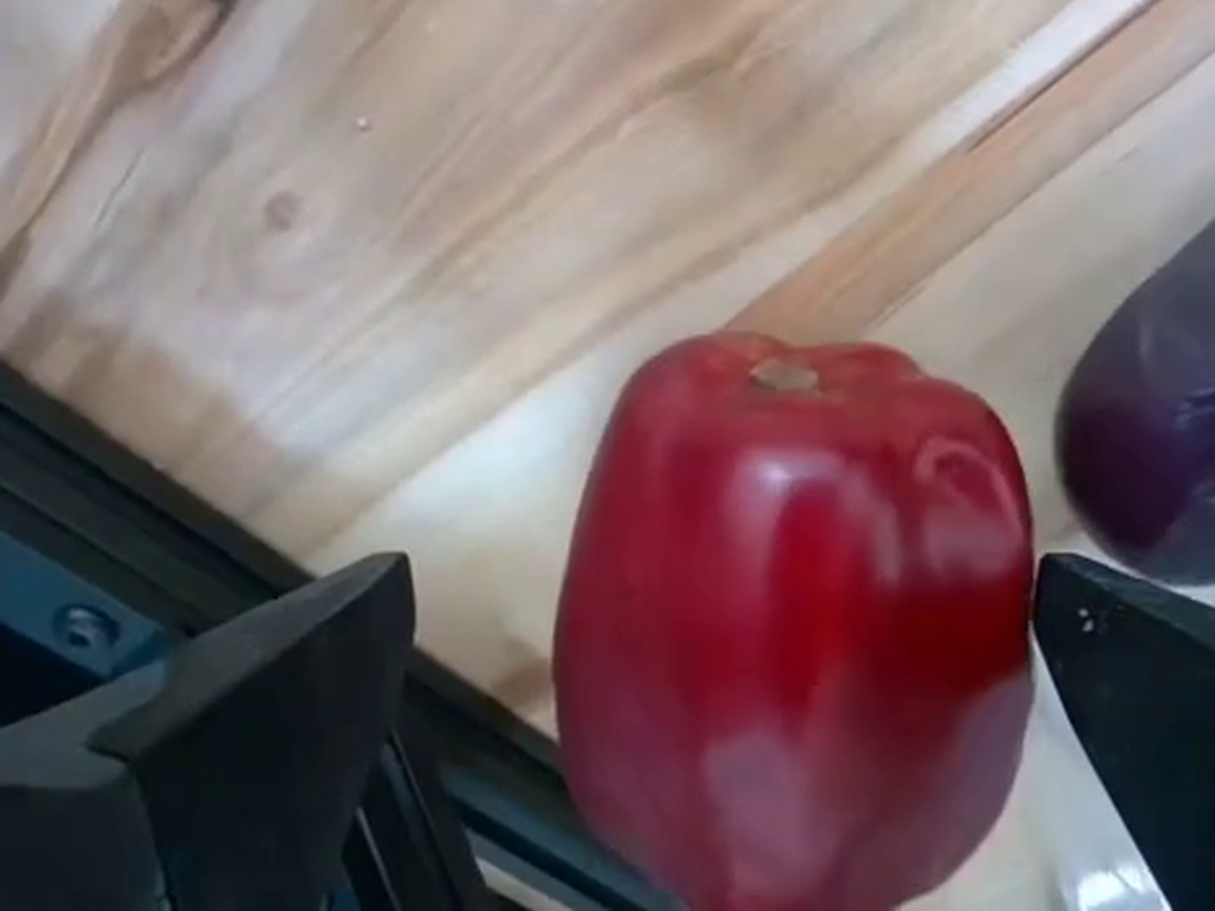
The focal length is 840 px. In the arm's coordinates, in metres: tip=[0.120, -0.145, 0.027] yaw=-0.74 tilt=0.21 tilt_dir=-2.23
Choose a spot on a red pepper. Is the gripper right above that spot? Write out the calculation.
Red pepper: pixel (795, 600)
Going straight down, the gripper lands at: (735, 597)
Error right in the image ≈ 0.006 m
Error up in the image ≈ 0.007 m
Image right, in the arm's axes = (cos(yaw), sin(yaw)) = (cos(-0.74), sin(-0.74)) = (0.738, -0.674)
Image up, in the arm's axes = (-sin(yaw), cos(yaw)) = (0.674, 0.738)
Move = error right × image right + error up × image up = 0.006 × (0.738, -0.674) + 0.007 × (0.674, 0.738) = (0.009, 0.001) m
Target = tip + move = (0.120, -0.145) + (0.009, 0.001) = (0.129, -0.144) m
Distance to move = √(0.009² + 0.001²) = 0.009 m
Lined up (within 0.02 m)? 0.009 < 0.02, so yes
